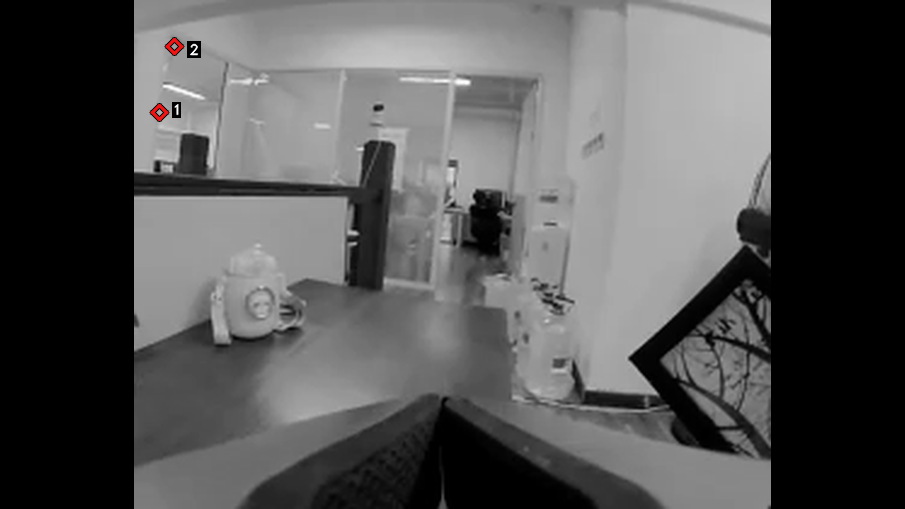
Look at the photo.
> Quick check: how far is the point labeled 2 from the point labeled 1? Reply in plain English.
As the crow flies, the point labeled 2 to the point labeled 1 is 81 centimetres.
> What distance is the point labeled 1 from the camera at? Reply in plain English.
Judging by eye, the point labeled 1 is 261 centimetres from the camera.
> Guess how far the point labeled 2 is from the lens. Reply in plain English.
The photo places the point labeled 2 at a depth of 275 centimetres.
